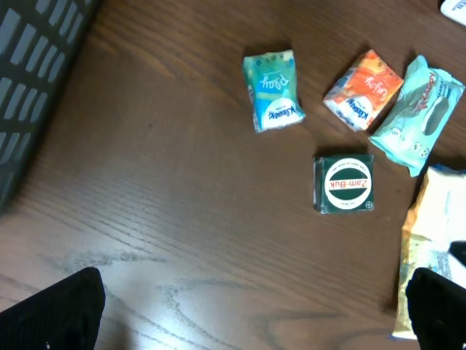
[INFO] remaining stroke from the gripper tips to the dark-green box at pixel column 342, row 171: 0.237 m
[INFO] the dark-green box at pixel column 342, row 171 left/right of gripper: right
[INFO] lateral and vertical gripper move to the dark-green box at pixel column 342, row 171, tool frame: right 0.096 m; down 0.073 m
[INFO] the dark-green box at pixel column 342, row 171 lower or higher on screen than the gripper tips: higher
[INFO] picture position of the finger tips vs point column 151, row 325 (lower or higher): higher
